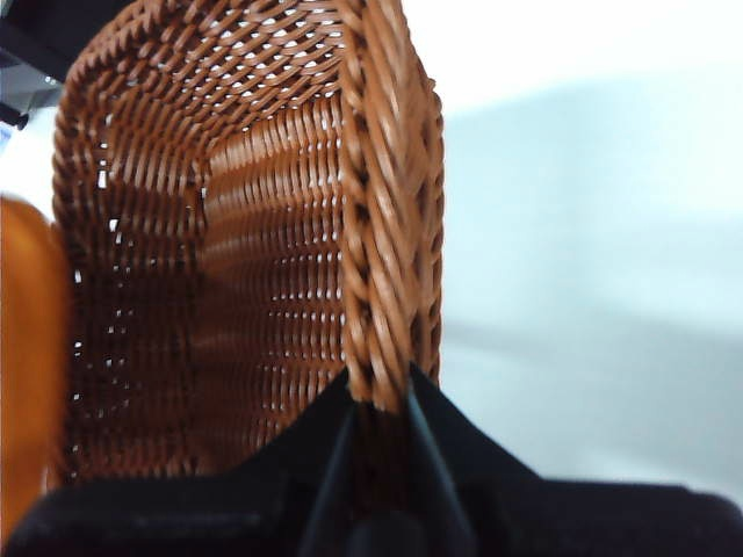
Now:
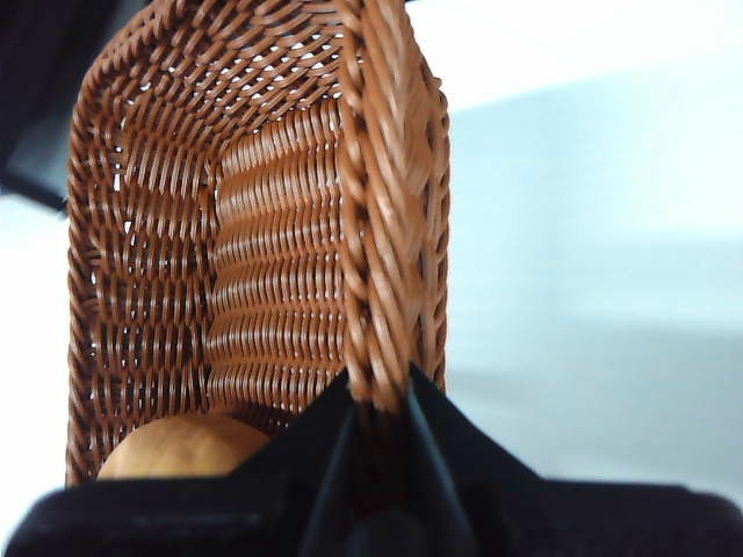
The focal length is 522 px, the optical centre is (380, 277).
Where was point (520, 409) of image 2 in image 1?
[635, 355]
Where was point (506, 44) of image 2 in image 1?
out of view
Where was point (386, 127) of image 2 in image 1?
moved
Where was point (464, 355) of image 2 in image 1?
[573, 294]
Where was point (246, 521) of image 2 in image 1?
on the gripper
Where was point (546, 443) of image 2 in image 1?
[663, 393]
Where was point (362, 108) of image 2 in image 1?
moved
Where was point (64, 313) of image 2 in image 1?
hidden
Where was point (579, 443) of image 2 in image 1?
[704, 396]
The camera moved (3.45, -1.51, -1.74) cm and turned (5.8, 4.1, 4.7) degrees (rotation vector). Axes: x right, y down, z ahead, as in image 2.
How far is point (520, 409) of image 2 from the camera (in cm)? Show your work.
In image 1: (635, 355)
Lens distortion: small
Without the rotation = (635, 355) rotated by (-5.8, -4.1, -4.7) degrees = (602, 387)
Parallax in x = 602 - 520 = 82 px
Pixels from centre = 602 - 380 = 222 px
Depth = (focal length * move right - pixels from centre * move ahead) / parallax = (522 * 3.45 - 222 * (-1.74)) / 82 = (1800.9 - (-386.28)) / 82 = 2187.18 / 82 = 26.7 cm
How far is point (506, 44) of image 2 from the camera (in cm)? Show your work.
In image 1: out of view, so can't triangulate
Depth: about 36.1 cm
